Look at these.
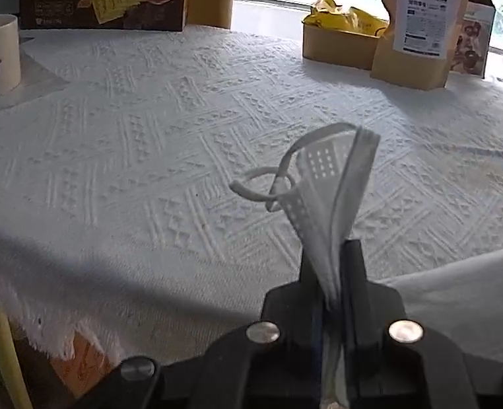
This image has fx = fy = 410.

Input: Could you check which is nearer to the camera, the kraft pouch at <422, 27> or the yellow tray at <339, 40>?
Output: the kraft pouch
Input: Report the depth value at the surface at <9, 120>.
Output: approx. 36.7 cm
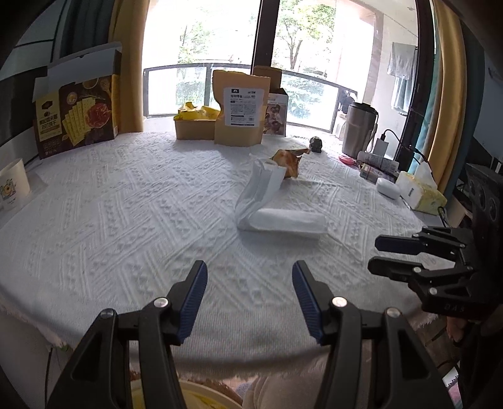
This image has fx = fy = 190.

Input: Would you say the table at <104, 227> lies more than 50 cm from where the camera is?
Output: no
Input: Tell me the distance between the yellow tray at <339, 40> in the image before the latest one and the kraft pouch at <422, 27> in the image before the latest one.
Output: approx. 13.1 cm
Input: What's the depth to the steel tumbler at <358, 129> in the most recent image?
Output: approx. 44.5 cm
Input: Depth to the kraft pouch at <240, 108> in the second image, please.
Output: approx. 40.1 cm
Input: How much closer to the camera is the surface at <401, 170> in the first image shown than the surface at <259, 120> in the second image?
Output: 8.2 cm
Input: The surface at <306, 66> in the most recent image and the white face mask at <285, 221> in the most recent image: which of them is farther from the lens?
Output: the surface at <306, 66> in the most recent image
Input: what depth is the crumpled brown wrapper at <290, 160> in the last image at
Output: approx. 30.4 cm
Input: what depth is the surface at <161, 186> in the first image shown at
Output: approx. 31.0 cm
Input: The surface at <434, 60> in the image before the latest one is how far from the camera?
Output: approx. 51.2 cm
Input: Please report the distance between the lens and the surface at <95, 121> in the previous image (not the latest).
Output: approx. 38.0 cm
